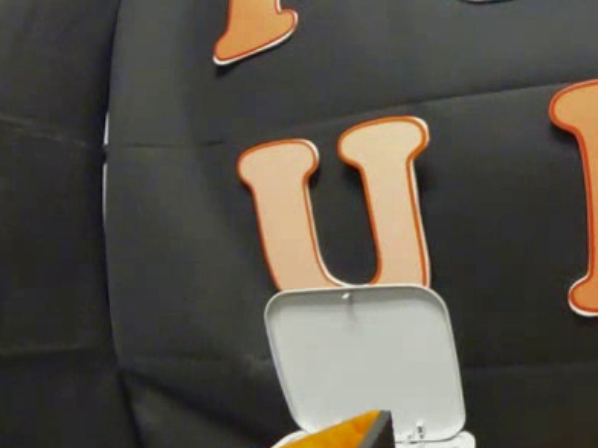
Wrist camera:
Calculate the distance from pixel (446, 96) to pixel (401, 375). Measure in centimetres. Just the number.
42.4
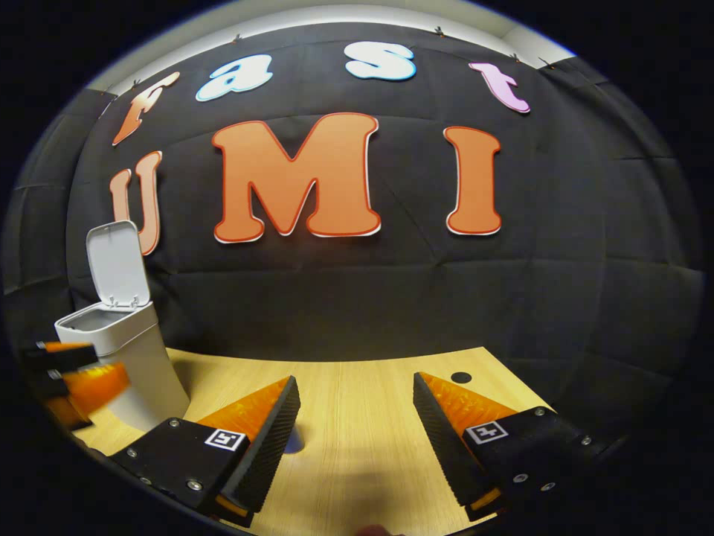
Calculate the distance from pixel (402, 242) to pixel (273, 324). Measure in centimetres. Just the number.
39.6
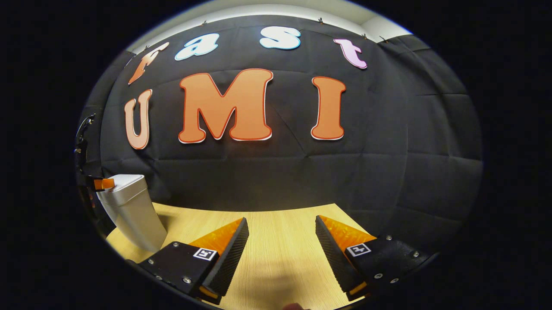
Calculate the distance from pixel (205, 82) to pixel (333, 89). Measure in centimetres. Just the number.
56.1
